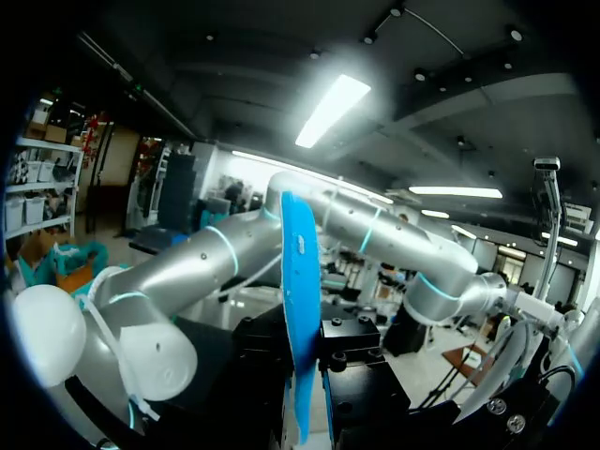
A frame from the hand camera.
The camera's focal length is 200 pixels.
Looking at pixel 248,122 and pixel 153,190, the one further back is pixel 248,122.
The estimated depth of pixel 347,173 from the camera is 5.2 meters.
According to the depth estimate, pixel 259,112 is 3.5 meters from the camera.
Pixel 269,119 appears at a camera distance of 3.8 meters.
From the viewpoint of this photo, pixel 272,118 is 3.7 meters away.
